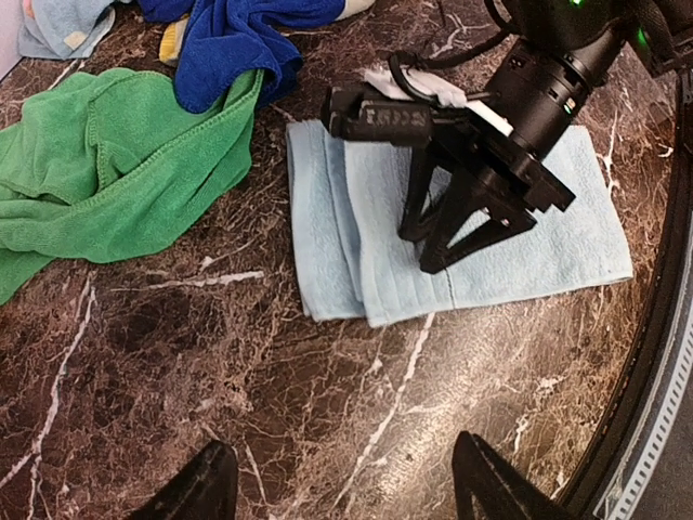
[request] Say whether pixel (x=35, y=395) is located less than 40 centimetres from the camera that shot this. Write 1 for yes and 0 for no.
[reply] 1
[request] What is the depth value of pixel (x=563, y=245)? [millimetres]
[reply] Around 284 millimetres.
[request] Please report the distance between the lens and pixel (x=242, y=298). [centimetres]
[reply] Around 25.0 centimetres.
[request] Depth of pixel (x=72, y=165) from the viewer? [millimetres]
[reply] Around 220 millimetres.
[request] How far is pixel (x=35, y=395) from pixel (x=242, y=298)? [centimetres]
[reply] Around 19.2 centimetres.
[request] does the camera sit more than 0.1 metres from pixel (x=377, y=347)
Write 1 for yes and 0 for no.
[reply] 1
